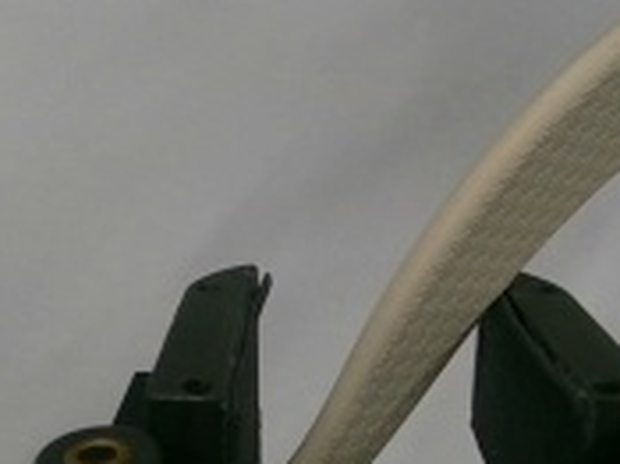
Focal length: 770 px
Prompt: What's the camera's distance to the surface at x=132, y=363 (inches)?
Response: About 8 inches.

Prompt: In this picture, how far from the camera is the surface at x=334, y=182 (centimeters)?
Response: Roughly 25 centimeters.

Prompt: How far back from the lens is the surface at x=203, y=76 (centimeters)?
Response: 28 centimeters or so.

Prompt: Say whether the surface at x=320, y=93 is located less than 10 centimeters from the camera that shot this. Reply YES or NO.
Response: NO

